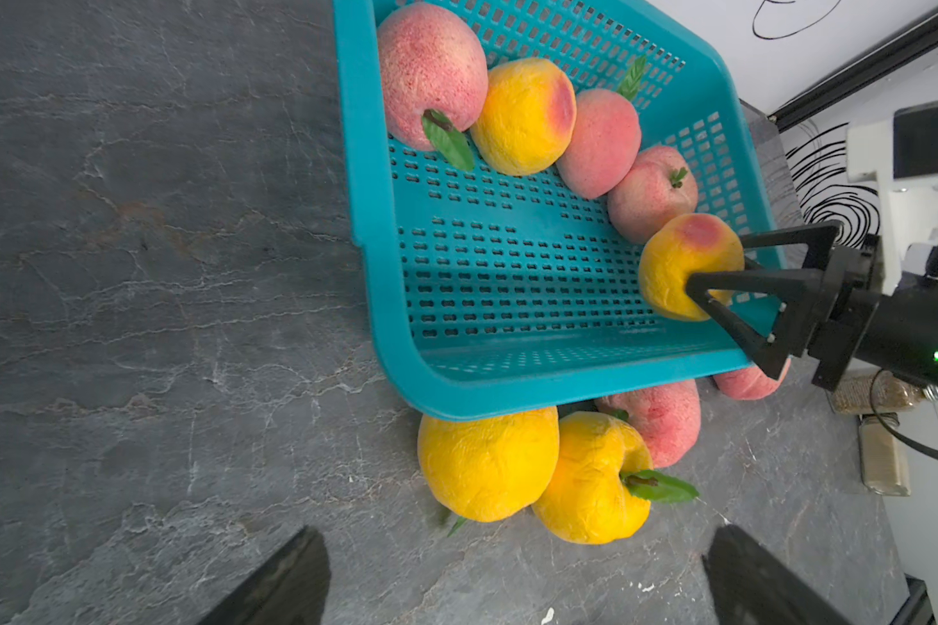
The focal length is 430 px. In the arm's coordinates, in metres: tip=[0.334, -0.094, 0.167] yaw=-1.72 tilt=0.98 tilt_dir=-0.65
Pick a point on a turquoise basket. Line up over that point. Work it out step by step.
Turquoise basket: at (514, 322)
Going straight down, the gripper lands at: (330, 502)
Offset right in the image ≈ 0.108 m
Offset up in the image ≈ 0.107 m
Image right, in the arm's axes = (cos(yaw), sin(yaw)) = (cos(-1.72), sin(-1.72)) = (-0.149, -0.989)
Image up, in the arm's axes = (-sin(yaw), cos(yaw)) = (0.989, -0.149)
Move = offset right × image right + offset up × image up = 0.108 × (-0.149, -0.989) + 0.107 × (0.989, -0.149) = (0.090, -0.123) m
Target = tip + move = (0.334, -0.094) + (0.090, -0.123) = (0.424, -0.217) m
Length of the move = √(0.090² + (-0.123)²) = 0.152 m
Lined up before moving (within 0.02 m)? 0.152 ≥ 0.02, so no
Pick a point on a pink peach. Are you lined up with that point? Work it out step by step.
Pink peach: at (595, 162)
Going straight down, the gripper lands at: (330, 502)
Offset right in the image ≈ 0.146 m
Offset up in the image ≈ 0.220 m
Image right, in the arm's axes = (cos(yaw), sin(yaw)) = (cos(-1.72), sin(-1.72)) = (-0.149, -0.989)
Image up, in the arm's axes = (-sin(yaw), cos(yaw)) = (0.989, -0.149)
Move = offset right × image right + offset up × image up = 0.146 × (-0.149, -0.989) + 0.220 × (0.989, -0.149) = (0.196, -0.177) m
Target = tip + move = (0.334, -0.094) + (0.196, -0.177) = (0.530, -0.271) m
Length of the move = √(0.196² + (-0.177)²) = 0.264 m
Lined up (within 0.02 m)? 0.264 ≥ 0.02, so no
